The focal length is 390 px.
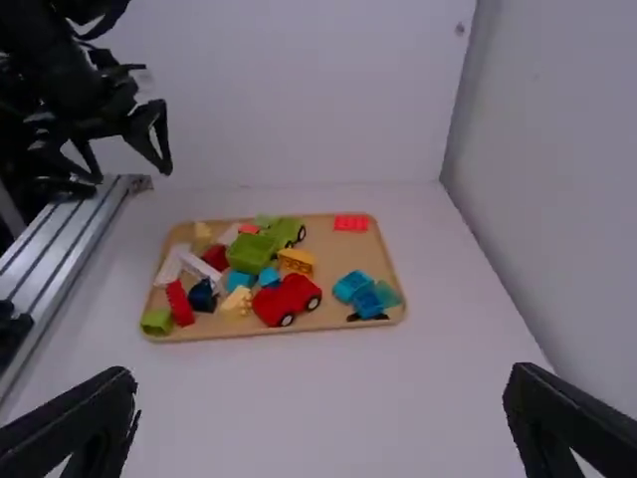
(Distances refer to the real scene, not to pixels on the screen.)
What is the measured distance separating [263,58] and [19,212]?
3.110 ft

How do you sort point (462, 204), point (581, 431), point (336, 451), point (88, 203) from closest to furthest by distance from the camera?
point (581, 431)
point (336, 451)
point (88, 203)
point (462, 204)

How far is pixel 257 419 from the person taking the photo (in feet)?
1.460

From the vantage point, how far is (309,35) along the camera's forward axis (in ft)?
2.216

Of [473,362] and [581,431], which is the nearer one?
[581,431]

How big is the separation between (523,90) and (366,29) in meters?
0.281

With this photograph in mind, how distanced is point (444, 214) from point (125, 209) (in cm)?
63.3

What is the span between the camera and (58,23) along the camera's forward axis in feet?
1.111

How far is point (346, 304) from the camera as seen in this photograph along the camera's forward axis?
1.900 feet

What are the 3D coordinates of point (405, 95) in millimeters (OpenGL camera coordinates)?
(166, 287, -753)

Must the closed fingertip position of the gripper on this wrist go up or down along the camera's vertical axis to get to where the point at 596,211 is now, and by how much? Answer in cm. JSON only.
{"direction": "up", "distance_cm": 7.2}

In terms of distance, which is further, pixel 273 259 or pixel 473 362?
pixel 273 259

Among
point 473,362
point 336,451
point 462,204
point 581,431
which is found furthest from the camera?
point 462,204

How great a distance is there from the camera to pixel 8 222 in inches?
43.63

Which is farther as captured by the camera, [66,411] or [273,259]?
[273,259]

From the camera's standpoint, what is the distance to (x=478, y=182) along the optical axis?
741 millimetres

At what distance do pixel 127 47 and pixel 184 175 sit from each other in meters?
0.253

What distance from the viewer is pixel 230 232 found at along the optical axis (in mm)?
695

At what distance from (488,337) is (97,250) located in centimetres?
64.2

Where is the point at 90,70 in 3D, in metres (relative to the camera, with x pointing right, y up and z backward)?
(-0.220, 0.166, -0.369)

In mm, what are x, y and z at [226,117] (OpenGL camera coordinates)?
(-180, 244, -751)

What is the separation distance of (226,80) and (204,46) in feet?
0.212

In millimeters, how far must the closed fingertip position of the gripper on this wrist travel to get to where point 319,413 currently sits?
393

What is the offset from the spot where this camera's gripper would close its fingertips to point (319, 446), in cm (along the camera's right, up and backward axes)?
(0.0, -18.6, -32.8)

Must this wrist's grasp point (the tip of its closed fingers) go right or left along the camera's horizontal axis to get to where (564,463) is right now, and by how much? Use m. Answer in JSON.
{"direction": "right", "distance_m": 0.050}

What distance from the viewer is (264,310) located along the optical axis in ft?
1.776

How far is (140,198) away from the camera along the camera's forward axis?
807 mm
